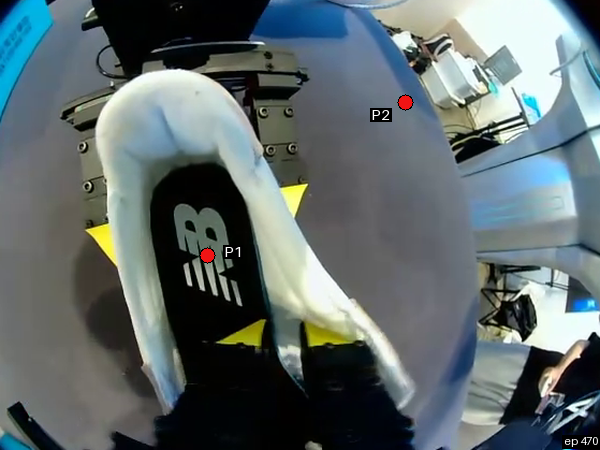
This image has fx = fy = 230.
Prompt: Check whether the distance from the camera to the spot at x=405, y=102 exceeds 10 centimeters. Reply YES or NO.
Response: YES.

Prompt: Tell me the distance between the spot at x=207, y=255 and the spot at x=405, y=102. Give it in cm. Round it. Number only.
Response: 30

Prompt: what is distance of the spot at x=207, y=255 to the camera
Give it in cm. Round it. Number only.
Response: 10

